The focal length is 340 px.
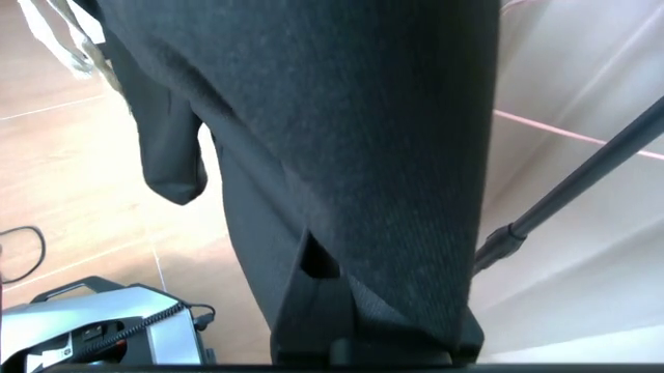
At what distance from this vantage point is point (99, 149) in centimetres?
140.3

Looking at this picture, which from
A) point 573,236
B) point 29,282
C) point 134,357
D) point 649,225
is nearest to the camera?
point 649,225

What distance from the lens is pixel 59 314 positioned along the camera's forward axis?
82.3 centimetres

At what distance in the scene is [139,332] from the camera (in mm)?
835

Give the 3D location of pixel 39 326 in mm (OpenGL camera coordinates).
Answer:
(-708, -341, -805)

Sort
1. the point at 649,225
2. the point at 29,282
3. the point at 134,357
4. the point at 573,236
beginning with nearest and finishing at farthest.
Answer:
1. the point at 649,225
2. the point at 573,236
3. the point at 134,357
4. the point at 29,282

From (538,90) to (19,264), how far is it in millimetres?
1589

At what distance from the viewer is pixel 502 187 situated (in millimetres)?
801

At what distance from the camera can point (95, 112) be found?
150.7cm

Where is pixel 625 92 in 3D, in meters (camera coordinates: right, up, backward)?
(0.427, 0.138, -0.471)

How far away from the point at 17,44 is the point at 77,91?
0.512m

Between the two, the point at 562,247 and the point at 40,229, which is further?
the point at 40,229

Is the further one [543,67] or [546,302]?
[546,302]

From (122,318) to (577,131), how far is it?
1.082 metres

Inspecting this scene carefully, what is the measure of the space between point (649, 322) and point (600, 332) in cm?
10.2

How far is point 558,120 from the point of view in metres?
0.609

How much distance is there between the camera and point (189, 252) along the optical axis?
48.38 inches

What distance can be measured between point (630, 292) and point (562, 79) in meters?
0.382

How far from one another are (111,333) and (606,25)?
118.7 centimetres

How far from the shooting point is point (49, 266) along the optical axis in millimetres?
1128

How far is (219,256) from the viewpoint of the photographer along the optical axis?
124.0 cm

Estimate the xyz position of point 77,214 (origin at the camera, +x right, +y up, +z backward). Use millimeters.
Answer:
(-945, -102, -1237)

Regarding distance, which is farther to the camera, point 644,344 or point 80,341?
point 80,341
